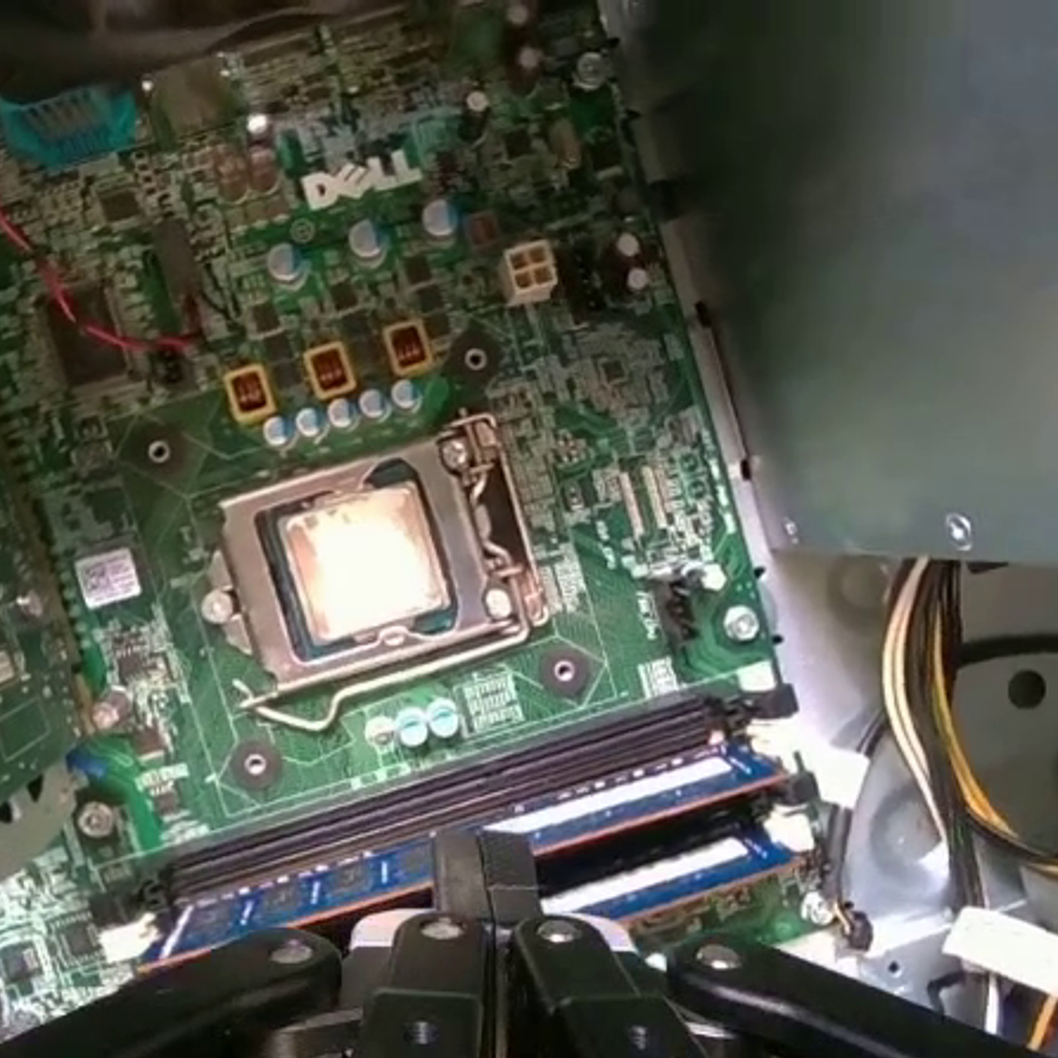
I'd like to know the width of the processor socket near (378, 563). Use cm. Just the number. 4.9
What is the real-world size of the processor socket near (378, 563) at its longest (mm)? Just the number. 73
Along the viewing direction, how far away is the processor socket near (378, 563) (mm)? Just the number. 211
